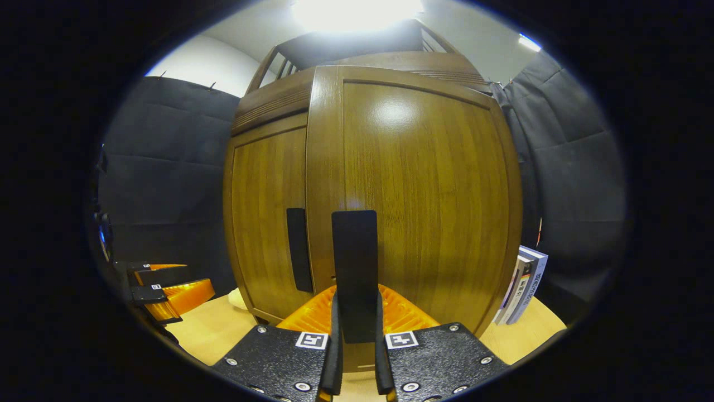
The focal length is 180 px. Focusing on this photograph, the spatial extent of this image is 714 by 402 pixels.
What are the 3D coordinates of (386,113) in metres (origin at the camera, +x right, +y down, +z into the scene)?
(0.032, -0.118, 0.176)

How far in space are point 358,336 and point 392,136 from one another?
0.21 meters

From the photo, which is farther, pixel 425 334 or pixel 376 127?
pixel 376 127

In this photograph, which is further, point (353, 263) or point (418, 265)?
point (418, 265)

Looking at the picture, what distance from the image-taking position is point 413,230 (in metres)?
0.18

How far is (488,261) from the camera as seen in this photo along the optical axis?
0.17 metres

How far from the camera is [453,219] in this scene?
0.17 meters

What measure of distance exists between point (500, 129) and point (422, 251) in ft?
0.75

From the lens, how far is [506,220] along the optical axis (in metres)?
0.17

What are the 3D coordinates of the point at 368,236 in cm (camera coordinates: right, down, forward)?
(0.7, 2.3, 11.5)

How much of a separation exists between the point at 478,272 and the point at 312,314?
0.20 metres

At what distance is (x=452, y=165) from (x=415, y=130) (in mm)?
60

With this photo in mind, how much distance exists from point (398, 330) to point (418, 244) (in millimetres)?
116

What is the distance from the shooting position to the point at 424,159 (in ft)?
0.58

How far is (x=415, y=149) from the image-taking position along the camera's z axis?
176 mm

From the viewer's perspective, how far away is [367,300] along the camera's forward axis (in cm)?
10.9

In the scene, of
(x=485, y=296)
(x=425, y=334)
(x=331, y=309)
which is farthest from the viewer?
(x=485, y=296)

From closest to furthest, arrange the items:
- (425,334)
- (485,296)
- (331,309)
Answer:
(425,334), (331,309), (485,296)

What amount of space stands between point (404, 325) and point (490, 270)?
17.6 centimetres

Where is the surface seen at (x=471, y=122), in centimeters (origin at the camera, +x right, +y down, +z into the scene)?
(14.8, -12.2, 17.4)

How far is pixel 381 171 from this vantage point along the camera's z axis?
17.7 cm

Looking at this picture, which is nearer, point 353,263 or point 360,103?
point 353,263

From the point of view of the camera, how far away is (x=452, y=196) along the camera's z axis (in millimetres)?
175
